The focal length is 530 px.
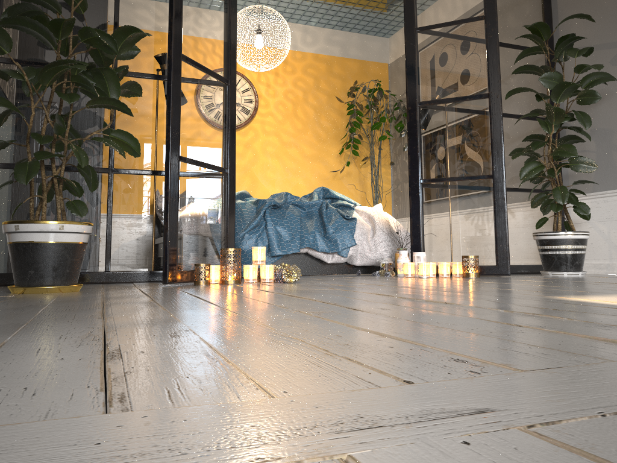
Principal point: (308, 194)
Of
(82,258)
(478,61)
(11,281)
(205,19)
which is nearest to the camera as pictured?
(82,258)

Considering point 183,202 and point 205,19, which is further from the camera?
point 205,19

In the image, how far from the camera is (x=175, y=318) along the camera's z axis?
1235mm

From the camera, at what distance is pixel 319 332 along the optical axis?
1.01 metres

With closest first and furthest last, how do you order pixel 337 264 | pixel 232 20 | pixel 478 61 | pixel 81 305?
1. pixel 81 305
2. pixel 232 20
3. pixel 478 61
4. pixel 337 264

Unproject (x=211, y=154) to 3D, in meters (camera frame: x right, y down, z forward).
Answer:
(-0.56, -0.24, 3.08)

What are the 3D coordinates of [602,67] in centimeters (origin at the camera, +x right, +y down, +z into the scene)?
(175, -76, 317)

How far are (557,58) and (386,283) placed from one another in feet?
7.00

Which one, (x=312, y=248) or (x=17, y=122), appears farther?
(x=312, y=248)

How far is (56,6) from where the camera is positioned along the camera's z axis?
98.1 inches

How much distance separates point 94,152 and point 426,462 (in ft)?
9.80

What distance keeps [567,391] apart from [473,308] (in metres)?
0.88

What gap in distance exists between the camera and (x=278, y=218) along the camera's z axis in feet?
12.6

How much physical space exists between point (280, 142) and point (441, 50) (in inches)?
112

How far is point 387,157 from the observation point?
22.2 ft

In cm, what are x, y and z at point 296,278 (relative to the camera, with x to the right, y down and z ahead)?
(-6, 46, 292)

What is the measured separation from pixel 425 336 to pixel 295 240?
9.31 ft

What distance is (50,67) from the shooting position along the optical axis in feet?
7.52

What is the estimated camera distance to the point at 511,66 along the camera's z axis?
13.8 feet

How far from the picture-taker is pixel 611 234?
3823mm

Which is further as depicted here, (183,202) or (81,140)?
(183,202)

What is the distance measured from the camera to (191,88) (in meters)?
2.93

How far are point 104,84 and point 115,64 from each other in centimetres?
50
